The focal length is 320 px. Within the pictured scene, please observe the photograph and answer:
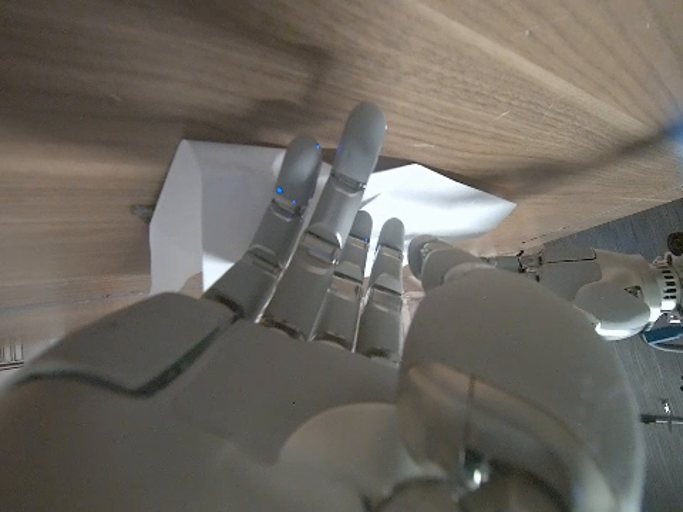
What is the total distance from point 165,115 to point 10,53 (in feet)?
0.121

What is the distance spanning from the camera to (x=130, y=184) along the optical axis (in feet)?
0.513

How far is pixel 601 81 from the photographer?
0.499 feet

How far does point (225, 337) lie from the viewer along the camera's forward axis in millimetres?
71

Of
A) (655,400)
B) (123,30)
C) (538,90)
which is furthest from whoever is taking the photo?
(655,400)

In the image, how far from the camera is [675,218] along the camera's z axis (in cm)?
147.6

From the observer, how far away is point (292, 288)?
0.341 feet

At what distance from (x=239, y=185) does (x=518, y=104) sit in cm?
14.4

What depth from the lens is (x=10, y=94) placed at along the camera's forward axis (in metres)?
0.101

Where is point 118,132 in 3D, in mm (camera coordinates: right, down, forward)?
(-79, -41, 123)

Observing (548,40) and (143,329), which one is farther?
(548,40)

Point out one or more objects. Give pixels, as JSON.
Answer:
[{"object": "paper", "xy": [215, 192]}]

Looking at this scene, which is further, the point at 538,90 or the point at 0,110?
the point at 538,90

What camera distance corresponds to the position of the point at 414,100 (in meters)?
0.138

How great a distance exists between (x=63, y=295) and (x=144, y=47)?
0.991 feet

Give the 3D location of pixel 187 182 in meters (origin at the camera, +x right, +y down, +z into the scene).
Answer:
(-0.068, -0.030, 0.150)

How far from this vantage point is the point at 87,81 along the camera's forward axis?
10.1cm

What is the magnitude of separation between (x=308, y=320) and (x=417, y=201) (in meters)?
0.151
